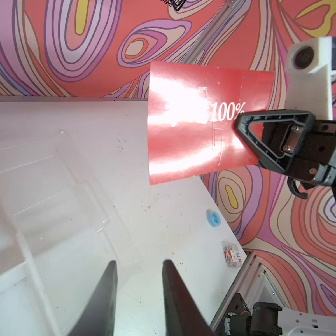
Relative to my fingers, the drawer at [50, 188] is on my left.
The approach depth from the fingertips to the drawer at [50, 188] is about 29.7 centimeters.
